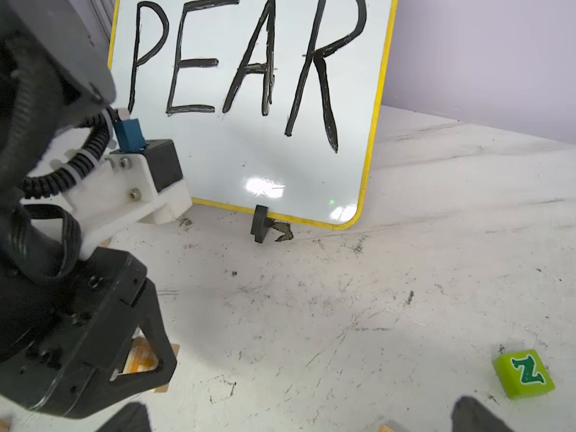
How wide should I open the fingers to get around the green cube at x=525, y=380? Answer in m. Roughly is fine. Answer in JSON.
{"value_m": 0.03}

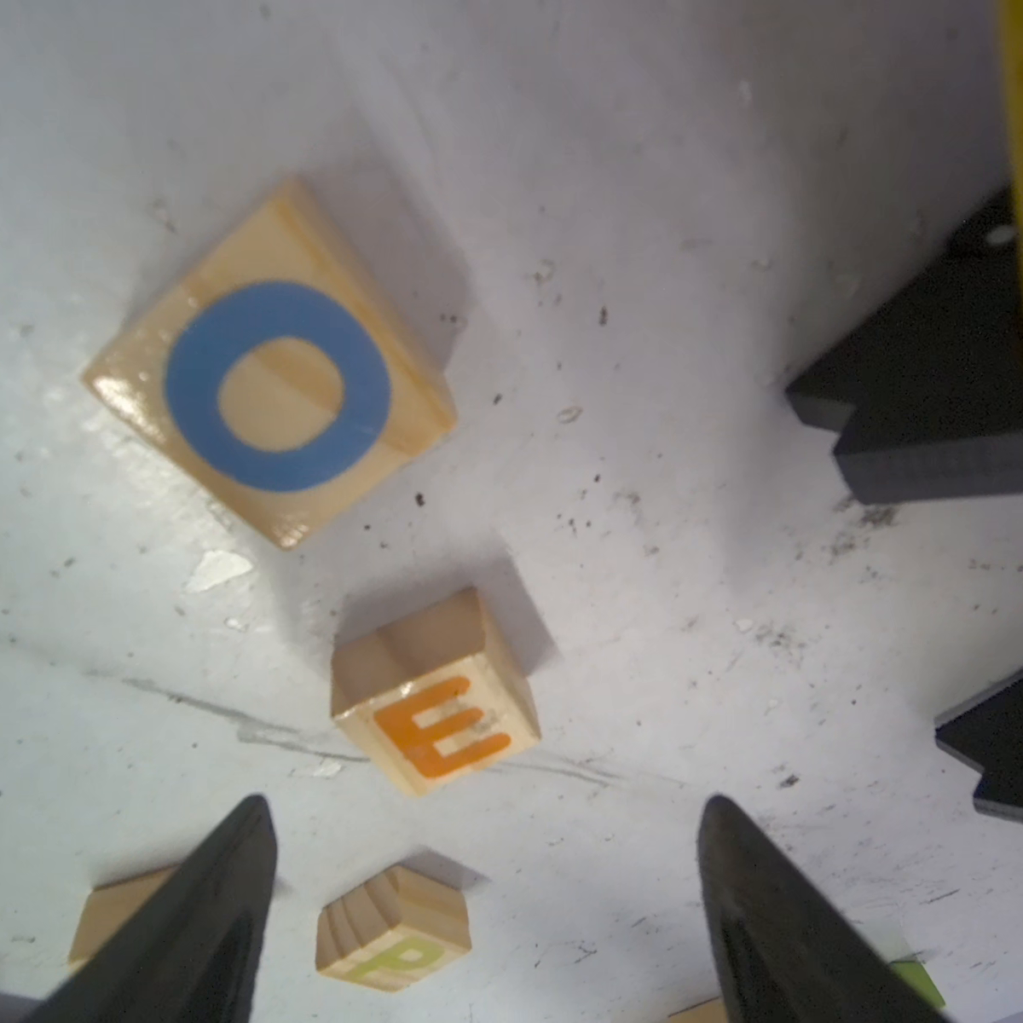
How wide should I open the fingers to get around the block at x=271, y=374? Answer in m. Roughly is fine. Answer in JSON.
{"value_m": 0.03}

